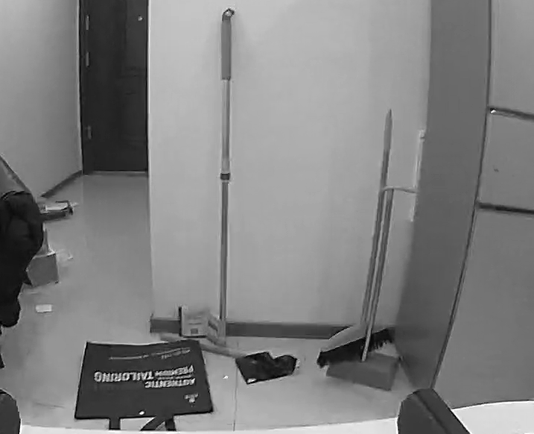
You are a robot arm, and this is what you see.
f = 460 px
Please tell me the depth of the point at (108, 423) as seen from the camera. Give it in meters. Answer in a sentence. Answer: The scene depth at the point at (108, 423) is 1.20 metres.
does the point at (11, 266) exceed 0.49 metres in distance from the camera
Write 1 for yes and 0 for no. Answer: 1
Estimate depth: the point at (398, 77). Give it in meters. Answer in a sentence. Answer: The point at (398, 77) has a depth from the camera of 1.46 metres.
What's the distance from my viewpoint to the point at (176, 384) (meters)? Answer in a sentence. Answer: Judging by eye, the point at (176, 384) is 1.42 metres from the camera.
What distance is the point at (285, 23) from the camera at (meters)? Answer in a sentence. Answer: The point at (285, 23) is at a depth of 1.41 metres.
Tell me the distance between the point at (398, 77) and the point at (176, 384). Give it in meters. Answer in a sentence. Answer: Between the point at (398, 77) and the point at (176, 384), the distance is 1.27 metres.
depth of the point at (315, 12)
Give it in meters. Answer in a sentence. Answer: The scene depth at the point at (315, 12) is 1.40 metres.
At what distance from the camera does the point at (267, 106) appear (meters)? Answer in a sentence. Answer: The camera's distance to the point at (267, 106) comes out to 1.49 metres.
